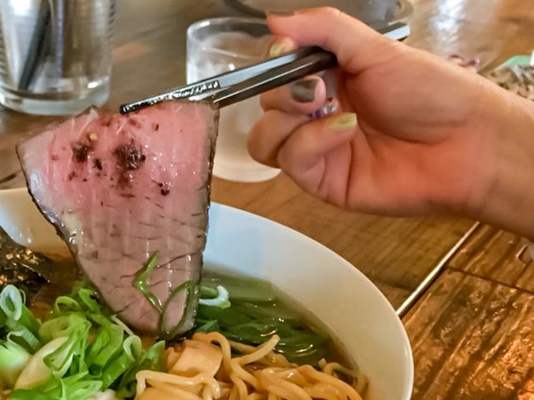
Do you think the chashu pork slice at (130, 203) or the drinking glass at (242, 115) is closer to the camera?
chashu pork slice
closer one? point (128, 85) / point (229, 323)
point (229, 323)
What's the distance to point (379, 230) from the camera position in metres? Roughly is fine.
0.51
In the actual world, the drinking glass at (242, 115) is how far from point (128, 85) in metres? Roughly is fine.
0.12
